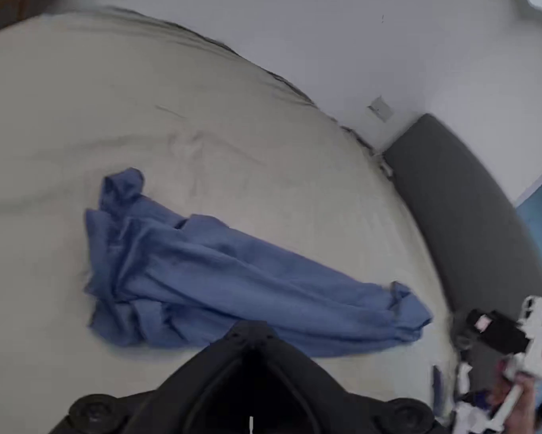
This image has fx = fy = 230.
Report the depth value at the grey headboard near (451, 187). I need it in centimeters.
around 91.7 cm
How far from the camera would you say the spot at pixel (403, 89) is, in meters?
around 1.096 m
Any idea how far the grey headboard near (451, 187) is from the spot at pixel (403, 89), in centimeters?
around 65.7 cm
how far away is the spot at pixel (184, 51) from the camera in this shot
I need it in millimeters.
around 593 mm
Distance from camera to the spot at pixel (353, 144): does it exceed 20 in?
yes
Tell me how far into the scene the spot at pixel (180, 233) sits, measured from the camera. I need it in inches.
around 7.6 in
